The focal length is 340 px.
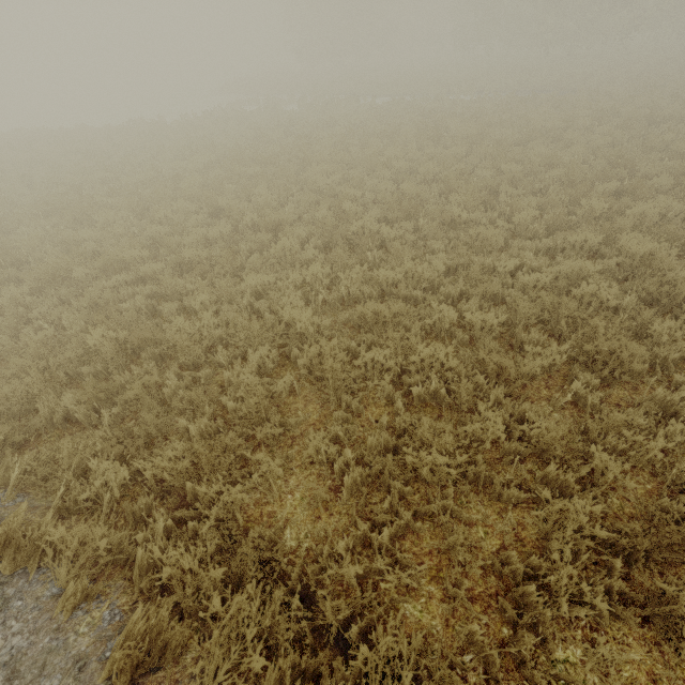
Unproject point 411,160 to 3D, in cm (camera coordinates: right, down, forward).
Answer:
(244, -645, 1210)

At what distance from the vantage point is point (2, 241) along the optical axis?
888cm

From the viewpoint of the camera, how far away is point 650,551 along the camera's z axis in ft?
9.97

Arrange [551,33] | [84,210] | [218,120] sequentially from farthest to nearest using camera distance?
[551,33] → [218,120] → [84,210]

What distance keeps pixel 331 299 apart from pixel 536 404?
370cm

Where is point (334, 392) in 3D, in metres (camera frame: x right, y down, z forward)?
(-0.11, 0.69, 4.73)

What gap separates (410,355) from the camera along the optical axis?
195 inches

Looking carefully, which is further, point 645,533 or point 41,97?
point 41,97

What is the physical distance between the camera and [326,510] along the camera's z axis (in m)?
3.70

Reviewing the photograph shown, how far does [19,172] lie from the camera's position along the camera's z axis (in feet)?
45.8

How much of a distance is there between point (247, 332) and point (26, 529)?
10.3 ft

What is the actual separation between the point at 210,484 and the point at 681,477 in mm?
4808

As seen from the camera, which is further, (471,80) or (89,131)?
(471,80)

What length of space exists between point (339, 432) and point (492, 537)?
6.13 ft

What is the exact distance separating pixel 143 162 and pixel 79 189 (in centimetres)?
402

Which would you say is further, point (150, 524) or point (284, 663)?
point (150, 524)

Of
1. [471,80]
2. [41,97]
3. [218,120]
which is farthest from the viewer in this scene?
[41,97]

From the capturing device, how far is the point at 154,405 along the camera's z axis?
4699 mm

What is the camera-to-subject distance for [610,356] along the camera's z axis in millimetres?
4410

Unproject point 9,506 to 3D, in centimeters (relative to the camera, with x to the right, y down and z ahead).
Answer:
(-353, 174, 363)

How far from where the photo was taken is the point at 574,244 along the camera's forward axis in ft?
23.8
